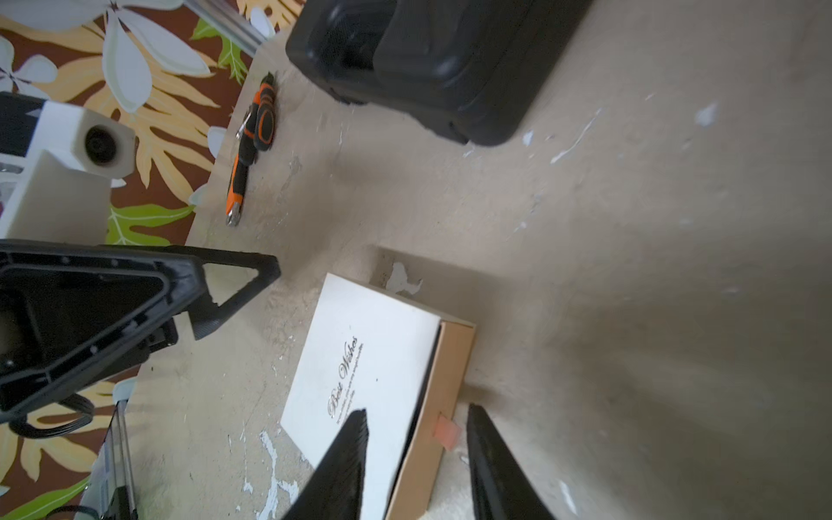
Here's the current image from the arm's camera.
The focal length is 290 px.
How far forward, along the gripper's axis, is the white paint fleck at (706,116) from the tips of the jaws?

6.7 cm or so.

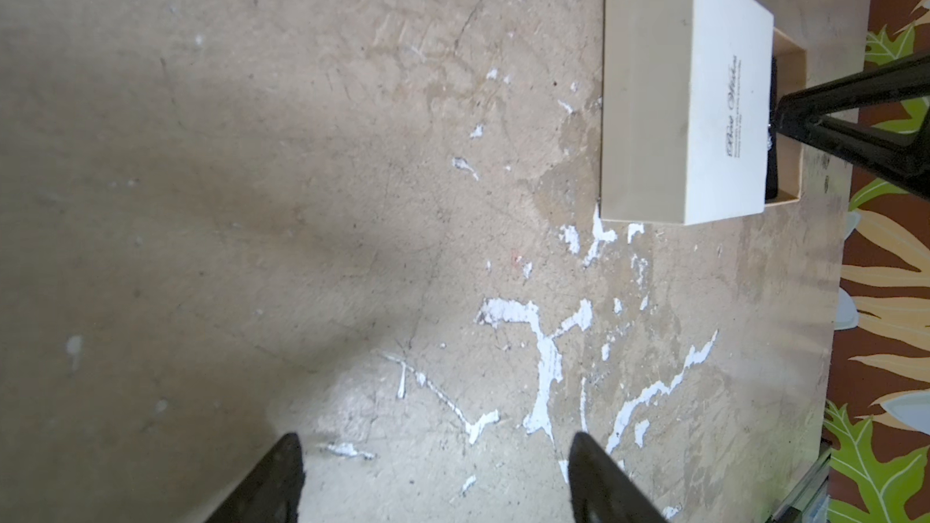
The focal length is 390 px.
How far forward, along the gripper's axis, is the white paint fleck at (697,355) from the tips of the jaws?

13.3 cm or so.

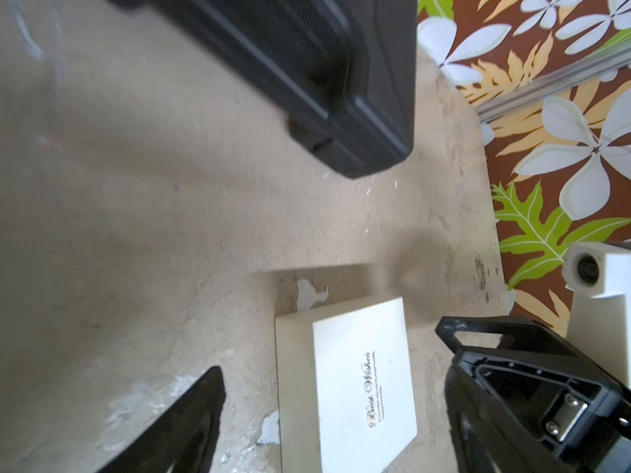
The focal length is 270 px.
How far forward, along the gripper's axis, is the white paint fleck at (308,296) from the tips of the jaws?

8.3 cm or so.

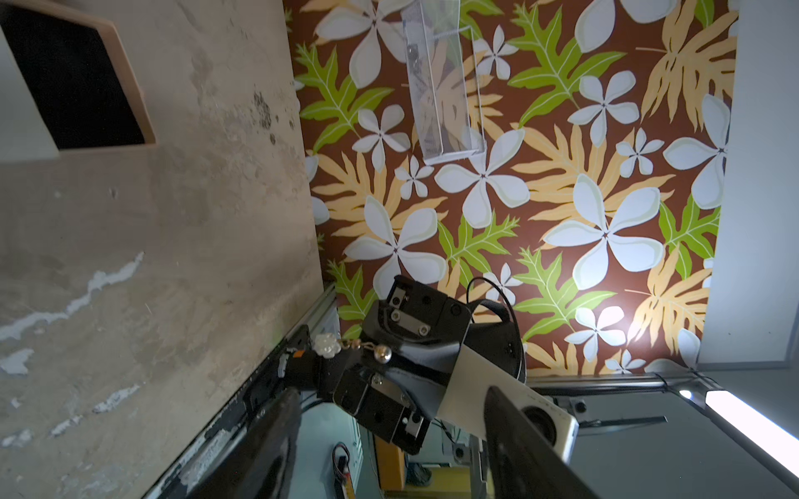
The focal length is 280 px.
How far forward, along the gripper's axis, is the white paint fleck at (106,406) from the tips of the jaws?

8.5 cm or so.

